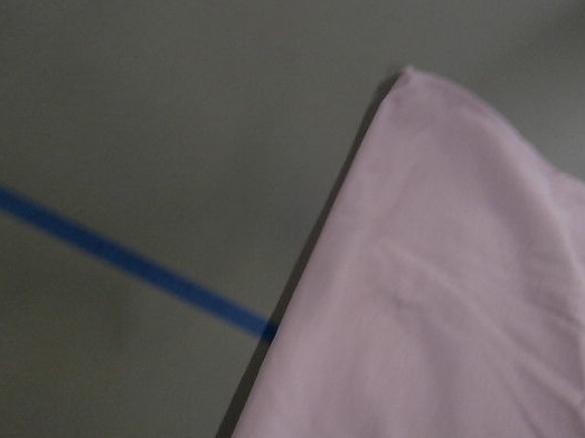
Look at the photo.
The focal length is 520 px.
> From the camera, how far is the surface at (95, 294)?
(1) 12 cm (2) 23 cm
(2) 23 cm
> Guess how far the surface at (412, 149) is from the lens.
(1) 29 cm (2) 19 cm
(1) 29 cm
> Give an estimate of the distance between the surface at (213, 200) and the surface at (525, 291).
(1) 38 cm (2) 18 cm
(2) 18 cm
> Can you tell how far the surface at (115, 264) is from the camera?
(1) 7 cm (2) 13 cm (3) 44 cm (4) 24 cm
(4) 24 cm
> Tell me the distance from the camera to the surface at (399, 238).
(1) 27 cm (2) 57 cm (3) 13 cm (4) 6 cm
(1) 27 cm
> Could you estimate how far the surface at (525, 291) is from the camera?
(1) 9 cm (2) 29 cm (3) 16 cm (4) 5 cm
(2) 29 cm
